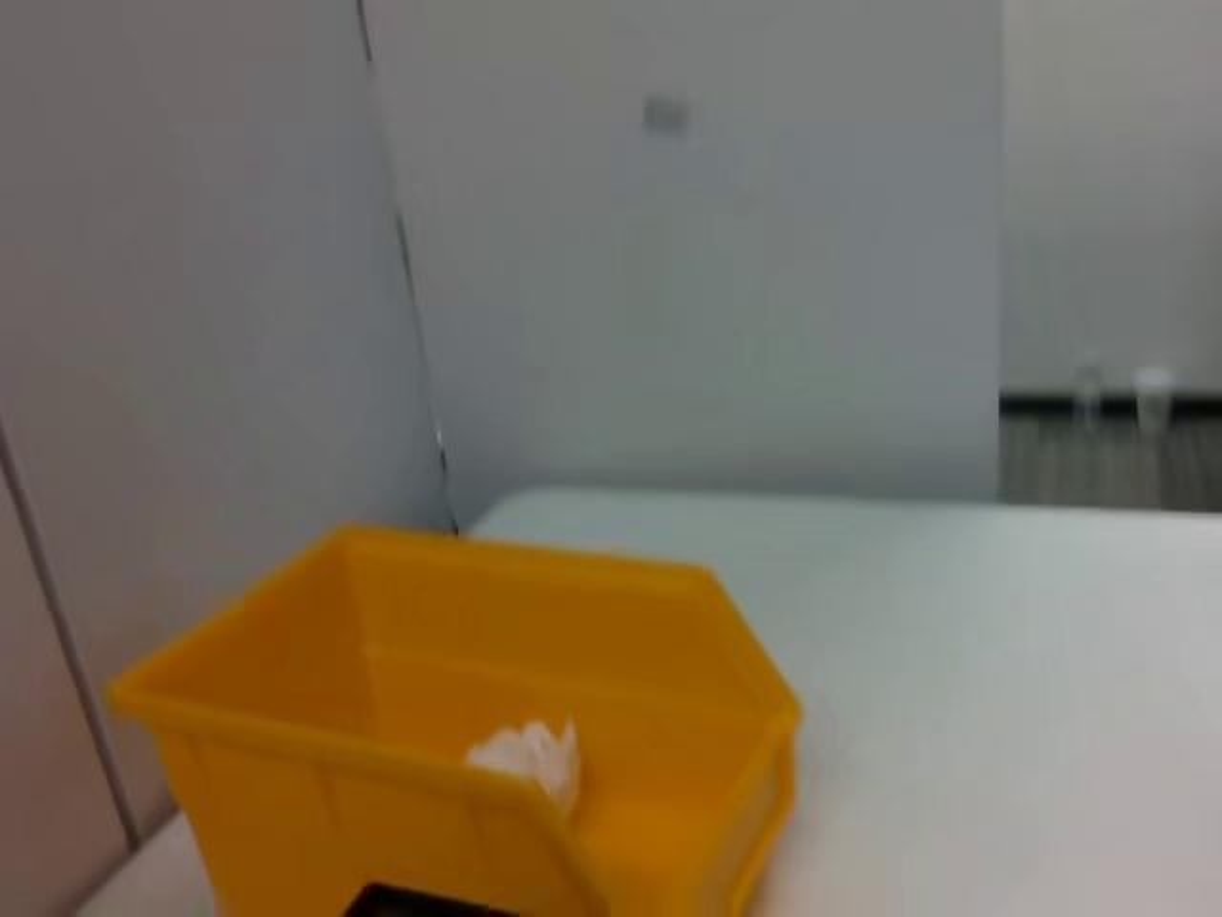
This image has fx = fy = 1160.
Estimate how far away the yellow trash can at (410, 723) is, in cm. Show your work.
True size: about 23.9 cm
Opposite edges: (144, 723), (797, 723)
Apparent size = 797 - 144 = 653 px
Depth = focal length * true size / apparent size = 1160 * 23.9 / 653 = 42.5 cm
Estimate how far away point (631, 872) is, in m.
0.463
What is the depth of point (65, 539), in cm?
49.0
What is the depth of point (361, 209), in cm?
73.4
